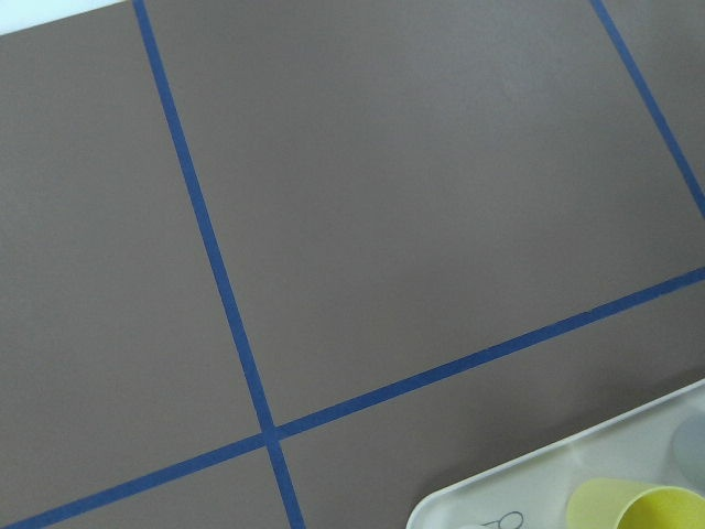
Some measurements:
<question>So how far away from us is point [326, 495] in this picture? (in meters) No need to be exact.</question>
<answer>Roughly 0.37 m</answer>
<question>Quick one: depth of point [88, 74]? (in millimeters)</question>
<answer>Roughly 435 mm</answer>
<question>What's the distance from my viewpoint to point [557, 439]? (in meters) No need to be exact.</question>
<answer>Roughly 0.39 m</answer>
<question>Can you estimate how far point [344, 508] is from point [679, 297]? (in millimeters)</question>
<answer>Roughly 314 mm</answer>
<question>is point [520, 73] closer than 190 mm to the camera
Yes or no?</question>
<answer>No</answer>
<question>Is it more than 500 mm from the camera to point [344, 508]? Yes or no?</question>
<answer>No</answer>
